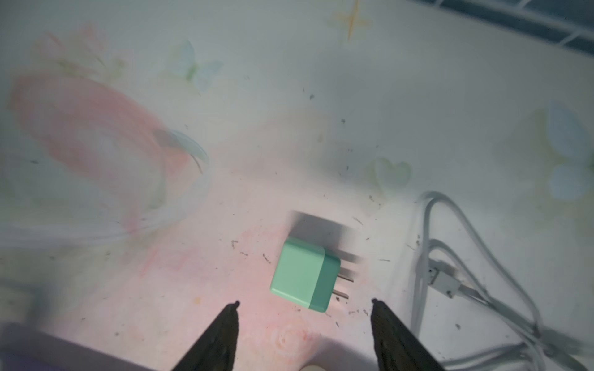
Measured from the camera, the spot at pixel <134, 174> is 19 centimetres away.
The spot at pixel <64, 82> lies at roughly 19 centimetres from the camera.
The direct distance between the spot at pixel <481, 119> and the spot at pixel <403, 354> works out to 22 centimetres.
